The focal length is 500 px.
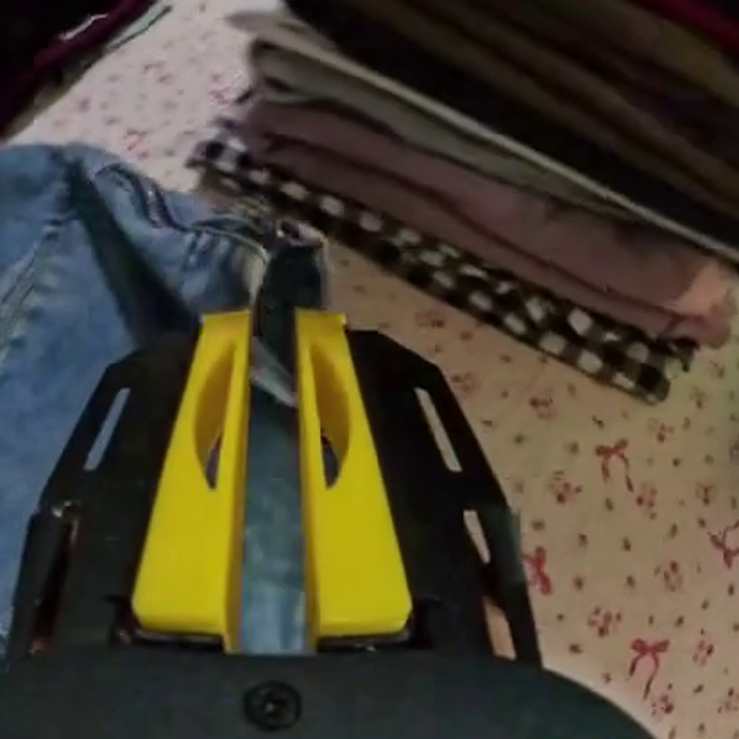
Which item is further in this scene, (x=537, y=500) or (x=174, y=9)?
(x=174, y=9)

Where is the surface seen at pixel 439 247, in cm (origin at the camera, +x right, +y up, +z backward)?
(4.4, 7.3, -30.5)

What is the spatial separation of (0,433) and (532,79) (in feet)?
1.047

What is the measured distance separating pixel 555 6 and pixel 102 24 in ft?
1.563

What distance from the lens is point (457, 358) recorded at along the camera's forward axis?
0.308 meters

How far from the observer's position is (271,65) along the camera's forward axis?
23.8 cm

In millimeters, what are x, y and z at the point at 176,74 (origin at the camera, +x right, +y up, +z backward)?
(-179, 287, -411)

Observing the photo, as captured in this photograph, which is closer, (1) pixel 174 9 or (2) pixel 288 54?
(2) pixel 288 54

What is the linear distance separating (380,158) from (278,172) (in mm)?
77

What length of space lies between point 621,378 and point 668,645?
0.161m

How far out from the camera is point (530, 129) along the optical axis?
227 millimetres

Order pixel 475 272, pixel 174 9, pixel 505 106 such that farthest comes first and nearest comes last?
pixel 174 9
pixel 475 272
pixel 505 106

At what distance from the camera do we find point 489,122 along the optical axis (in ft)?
0.766

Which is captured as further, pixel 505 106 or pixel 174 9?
pixel 174 9

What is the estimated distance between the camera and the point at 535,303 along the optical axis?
0.304 metres

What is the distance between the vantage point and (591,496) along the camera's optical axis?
0.280 m

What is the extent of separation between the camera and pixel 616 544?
0.269 metres

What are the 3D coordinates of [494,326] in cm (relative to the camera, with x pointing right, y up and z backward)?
(8.1, 2.6, -32.1)

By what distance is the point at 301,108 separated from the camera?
263mm

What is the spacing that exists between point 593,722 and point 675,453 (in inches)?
11.84

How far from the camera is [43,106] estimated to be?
37.5cm

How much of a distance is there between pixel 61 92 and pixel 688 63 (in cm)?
51.1

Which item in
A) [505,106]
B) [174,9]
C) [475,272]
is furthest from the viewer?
[174,9]
